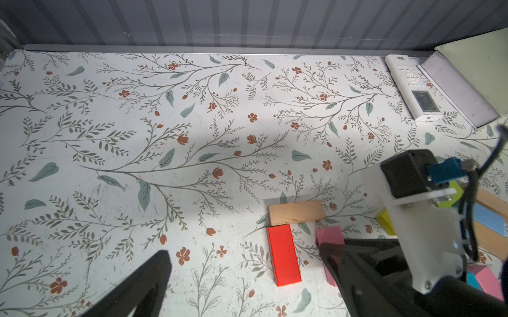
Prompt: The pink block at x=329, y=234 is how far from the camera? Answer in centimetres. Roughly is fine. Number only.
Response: 22

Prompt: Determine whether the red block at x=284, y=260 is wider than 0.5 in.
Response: yep

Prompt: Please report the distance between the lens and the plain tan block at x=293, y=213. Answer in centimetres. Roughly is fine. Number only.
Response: 24

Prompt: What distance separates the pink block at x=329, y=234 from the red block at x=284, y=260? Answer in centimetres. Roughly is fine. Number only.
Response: 6

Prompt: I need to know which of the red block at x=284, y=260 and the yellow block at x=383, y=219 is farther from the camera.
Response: yellow block

